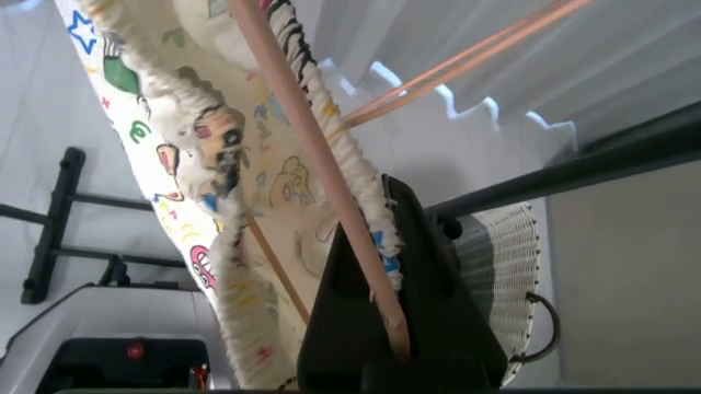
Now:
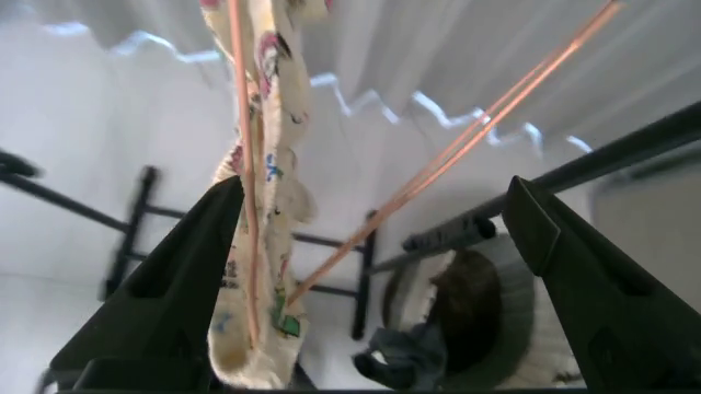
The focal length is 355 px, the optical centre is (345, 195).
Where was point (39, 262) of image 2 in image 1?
out of view
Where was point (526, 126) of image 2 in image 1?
[486, 100]
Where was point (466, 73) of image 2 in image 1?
[426, 43]
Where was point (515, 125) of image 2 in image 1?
[476, 99]
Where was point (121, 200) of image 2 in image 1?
[42, 191]
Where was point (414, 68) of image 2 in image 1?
[371, 37]
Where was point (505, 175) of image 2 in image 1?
[464, 150]
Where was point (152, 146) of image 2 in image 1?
[76, 124]
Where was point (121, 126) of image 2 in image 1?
[33, 101]
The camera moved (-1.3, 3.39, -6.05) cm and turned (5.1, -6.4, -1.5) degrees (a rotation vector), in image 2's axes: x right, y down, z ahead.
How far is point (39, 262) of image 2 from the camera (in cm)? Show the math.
In image 1: out of view, so can't triangulate
Depth ~ 98.1 cm
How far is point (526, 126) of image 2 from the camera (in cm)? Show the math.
In image 1: (486, 100)
Lens distortion: small
Corrected for the turn = (486, 100) rotated by (-5.1, 6.4, 1.5) degrees = (533, 133)
Parallax in x = 533 - 526 = 7 px, too small to triangulate
Depth ~ 129.5 cm
